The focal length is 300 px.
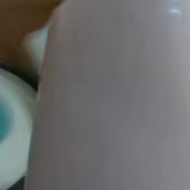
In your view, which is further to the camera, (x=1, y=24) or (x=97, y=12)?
(x=1, y=24)

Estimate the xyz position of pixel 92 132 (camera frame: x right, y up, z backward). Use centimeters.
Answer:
(0.0, -0.8, -7.0)

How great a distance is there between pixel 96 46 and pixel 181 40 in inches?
0.91

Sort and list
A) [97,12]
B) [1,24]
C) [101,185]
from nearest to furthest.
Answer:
[101,185] → [97,12] → [1,24]

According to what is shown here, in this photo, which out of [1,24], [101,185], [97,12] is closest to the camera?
[101,185]

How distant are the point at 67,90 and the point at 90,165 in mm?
22

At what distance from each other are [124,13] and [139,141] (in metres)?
0.037

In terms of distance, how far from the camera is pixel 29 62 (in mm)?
579

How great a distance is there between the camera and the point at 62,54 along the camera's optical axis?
0.285 ft

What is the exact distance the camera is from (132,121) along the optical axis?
2.67 inches

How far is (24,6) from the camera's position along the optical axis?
2.143ft

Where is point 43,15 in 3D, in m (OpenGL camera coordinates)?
(-0.110, 0.175, -0.679)

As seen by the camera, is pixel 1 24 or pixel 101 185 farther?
pixel 1 24

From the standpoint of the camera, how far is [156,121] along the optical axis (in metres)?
0.067

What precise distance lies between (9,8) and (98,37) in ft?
1.904

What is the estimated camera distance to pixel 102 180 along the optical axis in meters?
0.064

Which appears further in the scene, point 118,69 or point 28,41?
point 28,41

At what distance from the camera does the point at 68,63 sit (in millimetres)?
83

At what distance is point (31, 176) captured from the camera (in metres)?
0.078

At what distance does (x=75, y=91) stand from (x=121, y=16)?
0.025m

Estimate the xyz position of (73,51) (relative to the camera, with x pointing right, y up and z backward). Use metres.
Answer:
(-0.005, 0.012, -0.084)

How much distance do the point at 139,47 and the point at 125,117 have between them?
1.9 centimetres

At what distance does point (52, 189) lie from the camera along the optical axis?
69mm
